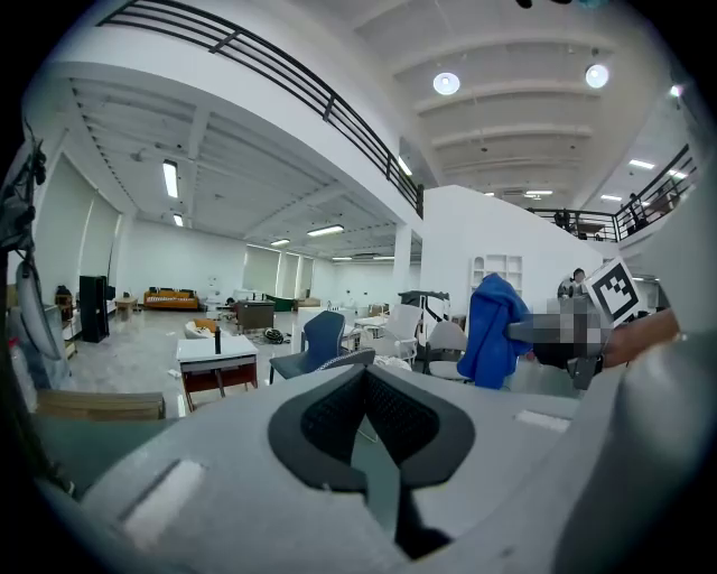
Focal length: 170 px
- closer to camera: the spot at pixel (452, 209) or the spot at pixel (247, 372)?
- Depth-wise, of the spot at pixel (452, 209) and the spot at pixel (247, 372), the nearer is the spot at pixel (247, 372).
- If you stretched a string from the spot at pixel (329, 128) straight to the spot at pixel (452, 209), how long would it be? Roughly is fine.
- In the real scene, the spot at pixel (329, 128) and the spot at pixel (452, 209) are separated by 3.2 m, point to point.
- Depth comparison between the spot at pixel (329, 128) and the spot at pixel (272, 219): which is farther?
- Of the pair the spot at pixel (329, 128) and the spot at pixel (272, 219), the one farther out is the spot at pixel (272, 219).
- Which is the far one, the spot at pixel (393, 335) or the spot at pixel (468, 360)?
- As for the spot at pixel (393, 335) and the spot at pixel (468, 360), the farther away is the spot at pixel (393, 335).
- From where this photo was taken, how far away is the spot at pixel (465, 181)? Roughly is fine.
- The distance between the lens and the spot at pixel (465, 181) is 5.8 m.
